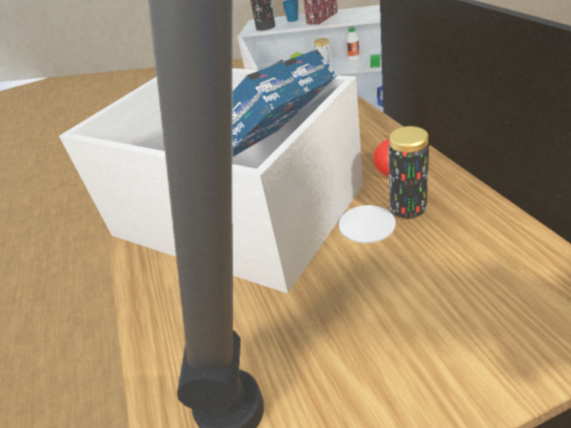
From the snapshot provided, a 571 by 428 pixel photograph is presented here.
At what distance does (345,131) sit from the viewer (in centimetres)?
76.9

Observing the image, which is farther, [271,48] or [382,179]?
[271,48]

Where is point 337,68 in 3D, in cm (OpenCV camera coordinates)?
(23.1, -64.6, 203.8)

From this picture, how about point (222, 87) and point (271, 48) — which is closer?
point (222, 87)

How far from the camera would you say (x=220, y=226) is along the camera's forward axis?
1.176 ft

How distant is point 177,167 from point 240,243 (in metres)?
0.373

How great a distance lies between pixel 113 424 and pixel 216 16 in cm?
161.8

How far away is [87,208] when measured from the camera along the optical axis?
103.52 inches

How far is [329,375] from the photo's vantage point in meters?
0.584

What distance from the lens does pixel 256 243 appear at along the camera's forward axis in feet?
2.180

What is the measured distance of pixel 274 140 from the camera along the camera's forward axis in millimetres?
923

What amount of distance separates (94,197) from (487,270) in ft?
2.214

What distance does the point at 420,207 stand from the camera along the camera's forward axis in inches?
30.53

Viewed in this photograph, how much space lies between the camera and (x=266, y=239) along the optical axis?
644 millimetres

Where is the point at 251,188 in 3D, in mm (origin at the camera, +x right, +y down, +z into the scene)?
(-44, -33, 593)

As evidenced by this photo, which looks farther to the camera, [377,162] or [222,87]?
[377,162]

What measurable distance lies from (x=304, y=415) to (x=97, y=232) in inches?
84.41

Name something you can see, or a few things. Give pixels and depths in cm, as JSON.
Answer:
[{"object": "jar", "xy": [408, 171], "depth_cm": 72.7}, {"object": "coaster", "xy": [366, 223], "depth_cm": 79.4}, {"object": "box", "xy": [276, 97], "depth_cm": 63.1}]
